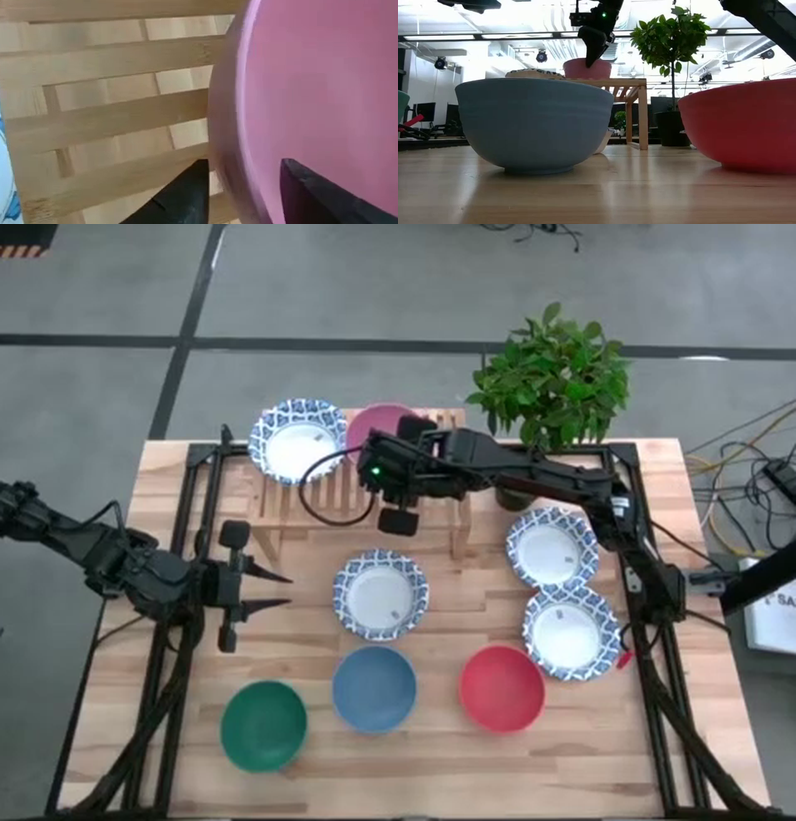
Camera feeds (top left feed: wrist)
- Can you tell me whether the surface at [292, 179] or the slatted wooden shelf at [107, 75] is closer to the camera?
A: the slatted wooden shelf at [107, 75] B: the surface at [292, 179]
- B
- I need to know which is nearer the camera, the surface at [179, 90] or the surface at [22, 146].
A: the surface at [179, 90] B: the surface at [22, 146]
- B
- How far off is the surface at [179, 90] from the slatted wooden shelf at [107, 75]?
A: 2.1 cm B: 5.7 cm C: 3.4 cm
- C
- Is the camera more than 30 cm away from the surface at [22, 192]?
A: No B: Yes
- A
